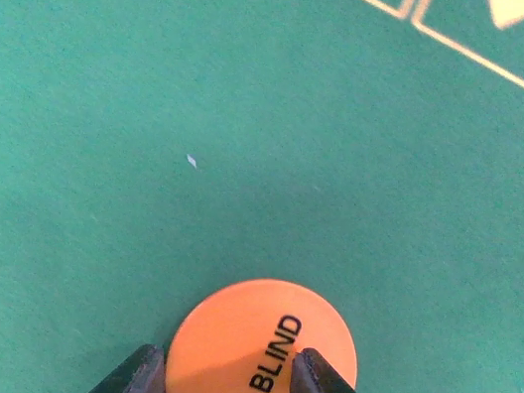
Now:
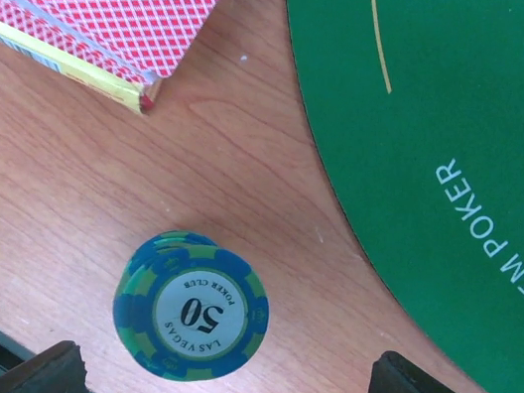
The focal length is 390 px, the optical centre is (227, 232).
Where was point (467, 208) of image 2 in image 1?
out of view
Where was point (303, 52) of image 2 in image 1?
out of view
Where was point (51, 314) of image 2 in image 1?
out of view
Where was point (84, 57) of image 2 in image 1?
out of view
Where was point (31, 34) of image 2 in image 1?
out of view
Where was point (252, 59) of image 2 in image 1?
out of view
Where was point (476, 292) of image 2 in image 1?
out of view
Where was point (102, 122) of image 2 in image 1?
out of view
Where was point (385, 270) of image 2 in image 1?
out of view
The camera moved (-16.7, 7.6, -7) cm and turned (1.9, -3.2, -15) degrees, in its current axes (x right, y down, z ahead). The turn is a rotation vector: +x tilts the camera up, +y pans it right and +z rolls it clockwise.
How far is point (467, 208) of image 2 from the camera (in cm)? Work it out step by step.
In image 1: out of view, so can't triangulate
Estimated depth ≈ 16.7 cm
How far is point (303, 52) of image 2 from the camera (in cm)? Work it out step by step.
In image 1: out of view, so can't triangulate
Estimated depth ≈ 16.0 cm
